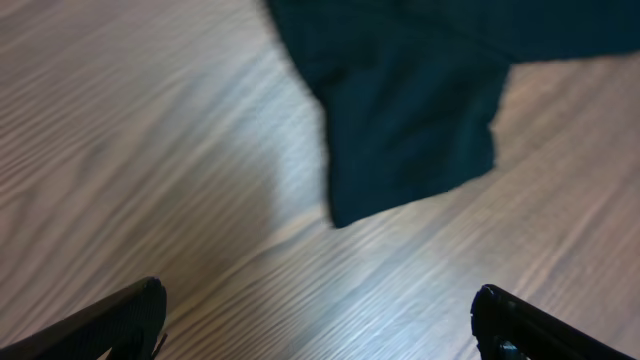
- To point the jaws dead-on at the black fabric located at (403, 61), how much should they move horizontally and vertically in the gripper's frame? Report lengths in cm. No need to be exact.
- To center the black fabric located at (403, 61) on the tool axis, the gripper moves 6 cm right and 5 cm up.
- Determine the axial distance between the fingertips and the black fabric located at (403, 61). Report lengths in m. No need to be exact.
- About 0.19 m.
